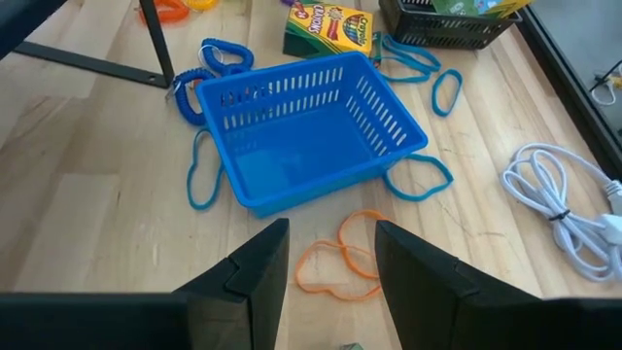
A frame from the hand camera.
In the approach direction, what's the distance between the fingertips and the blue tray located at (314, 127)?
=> Close to 207 mm.
